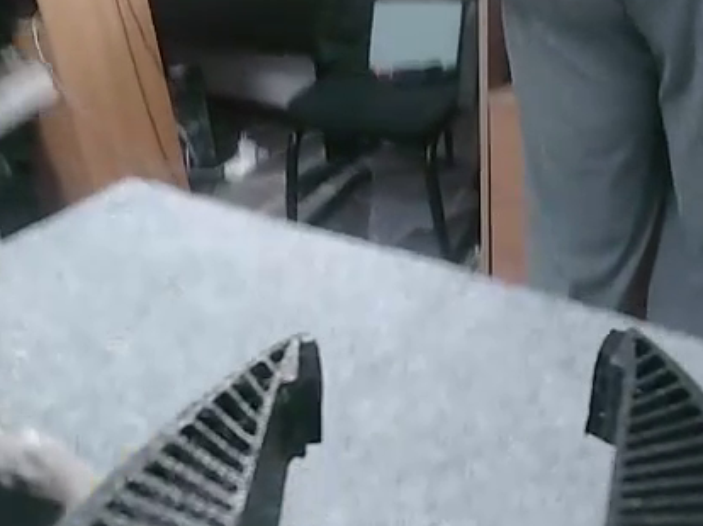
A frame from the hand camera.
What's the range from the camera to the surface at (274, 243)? 62 centimeters
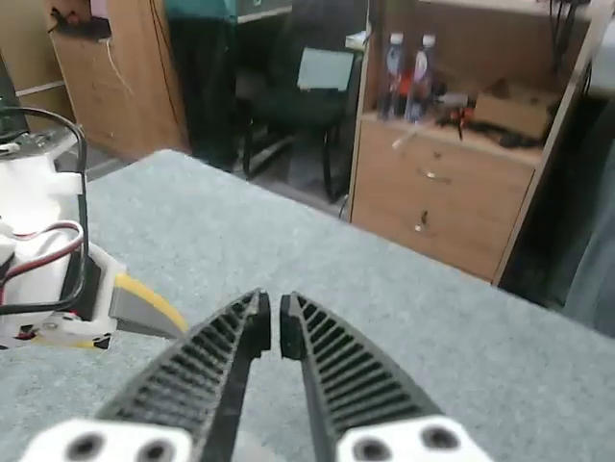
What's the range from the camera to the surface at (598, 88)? 108 centimeters
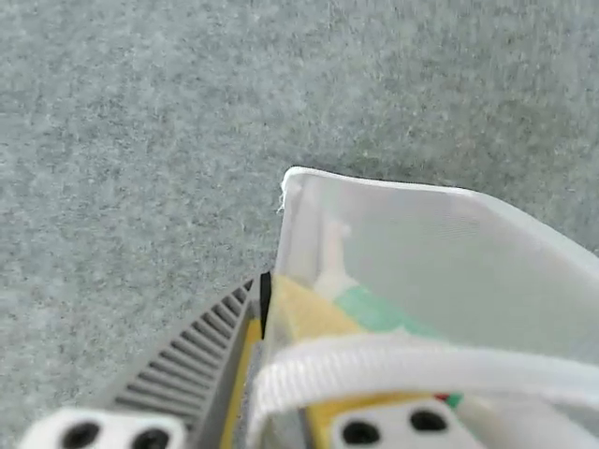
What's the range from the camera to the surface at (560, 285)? 23 centimeters
